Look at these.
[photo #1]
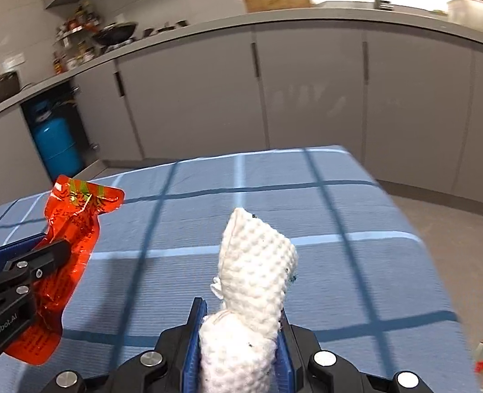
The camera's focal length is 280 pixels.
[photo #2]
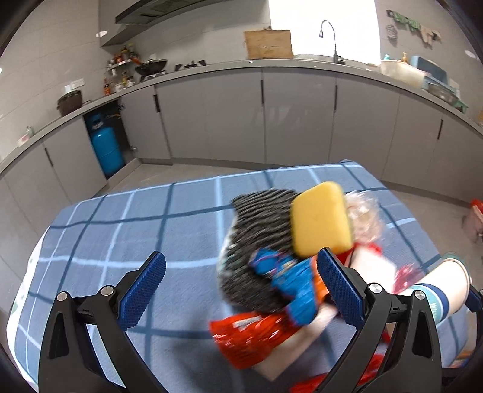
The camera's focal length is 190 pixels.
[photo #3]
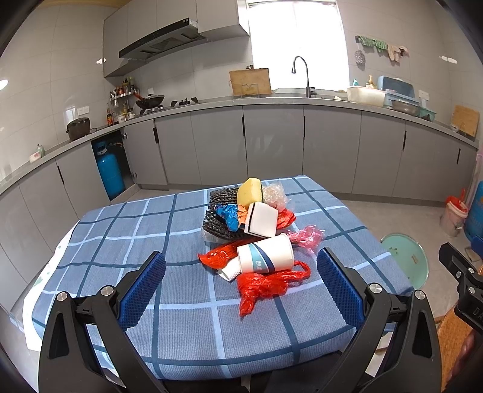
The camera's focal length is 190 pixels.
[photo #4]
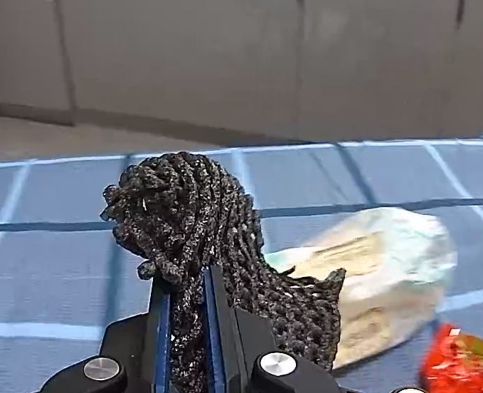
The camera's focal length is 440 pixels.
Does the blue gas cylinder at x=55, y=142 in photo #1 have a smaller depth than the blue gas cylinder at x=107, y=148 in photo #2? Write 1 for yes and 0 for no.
0
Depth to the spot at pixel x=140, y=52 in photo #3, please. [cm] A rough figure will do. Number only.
135
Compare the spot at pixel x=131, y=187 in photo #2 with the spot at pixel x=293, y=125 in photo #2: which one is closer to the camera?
spot at pixel x=293, y=125 in photo #2
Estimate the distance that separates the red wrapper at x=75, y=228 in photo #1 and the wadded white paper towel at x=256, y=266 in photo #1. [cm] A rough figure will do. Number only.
15
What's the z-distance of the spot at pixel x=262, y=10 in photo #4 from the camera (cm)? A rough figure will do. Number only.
113
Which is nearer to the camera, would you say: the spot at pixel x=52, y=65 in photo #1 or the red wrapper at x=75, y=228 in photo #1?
red wrapper at x=75, y=228 in photo #1
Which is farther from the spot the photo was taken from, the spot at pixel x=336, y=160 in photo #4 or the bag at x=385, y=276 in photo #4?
spot at pixel x=336, y=160 in photo #4
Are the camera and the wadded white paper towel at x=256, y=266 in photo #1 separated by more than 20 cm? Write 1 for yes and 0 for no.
0
